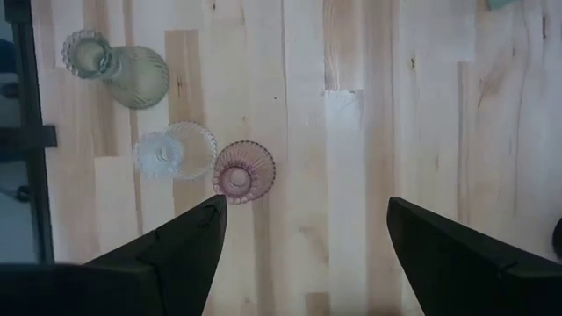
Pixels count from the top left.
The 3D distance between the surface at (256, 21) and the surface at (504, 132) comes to 0.314 metres.
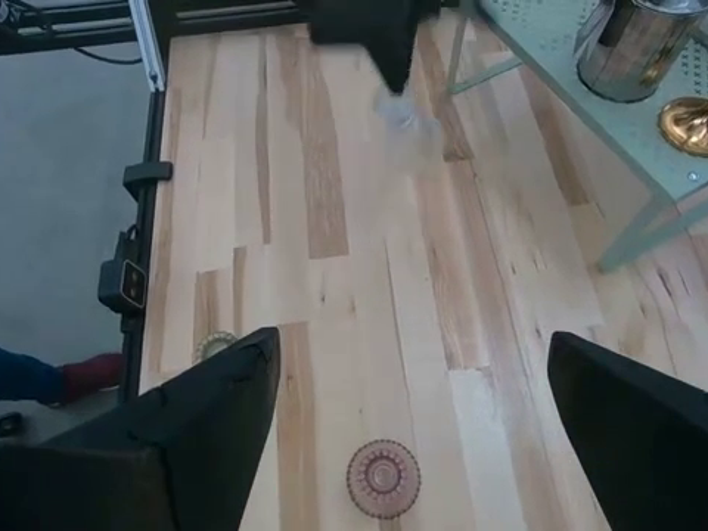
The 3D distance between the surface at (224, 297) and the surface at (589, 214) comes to 0.435 metres.
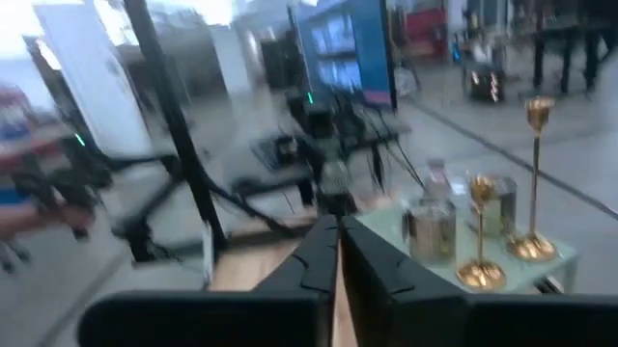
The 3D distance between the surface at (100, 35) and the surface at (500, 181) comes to 4.618 metres.
